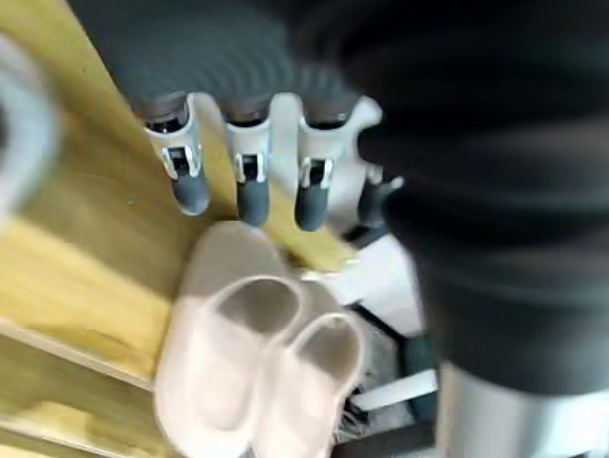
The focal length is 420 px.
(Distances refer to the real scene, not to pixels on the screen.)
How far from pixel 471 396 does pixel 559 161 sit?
3.35 inches

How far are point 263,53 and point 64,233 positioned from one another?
0.878ft

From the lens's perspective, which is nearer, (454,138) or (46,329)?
(454,138)

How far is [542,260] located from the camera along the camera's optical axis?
3.33 inches

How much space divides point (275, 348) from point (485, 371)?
0.25m

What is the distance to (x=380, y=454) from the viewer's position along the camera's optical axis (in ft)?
1.16

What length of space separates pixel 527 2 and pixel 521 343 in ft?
0.25

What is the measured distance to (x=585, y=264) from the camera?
0.08 meters

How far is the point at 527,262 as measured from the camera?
3.33 inches

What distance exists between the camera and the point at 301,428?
33.1 centimetres

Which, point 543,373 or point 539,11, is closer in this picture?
point 539,11

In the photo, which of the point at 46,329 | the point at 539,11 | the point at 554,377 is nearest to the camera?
the point at 539,11

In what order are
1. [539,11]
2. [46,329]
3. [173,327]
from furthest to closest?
1. [173,327]
2. [46,329]
3. [539,11]

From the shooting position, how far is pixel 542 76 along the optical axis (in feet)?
0.22

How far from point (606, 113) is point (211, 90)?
8.9cm

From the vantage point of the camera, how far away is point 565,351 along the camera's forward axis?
0.334 feet

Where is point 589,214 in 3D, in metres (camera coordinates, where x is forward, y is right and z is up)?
(0.078, 0.052, 0.002)

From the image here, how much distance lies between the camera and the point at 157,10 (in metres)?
0.09

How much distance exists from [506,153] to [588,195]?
0.71 inches

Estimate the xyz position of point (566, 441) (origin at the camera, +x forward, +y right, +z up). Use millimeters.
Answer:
(120, 80, -64)

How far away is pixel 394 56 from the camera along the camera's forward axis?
65mm

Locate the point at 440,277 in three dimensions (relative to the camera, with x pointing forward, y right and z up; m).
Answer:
(0.098, 0.032, -0.011)
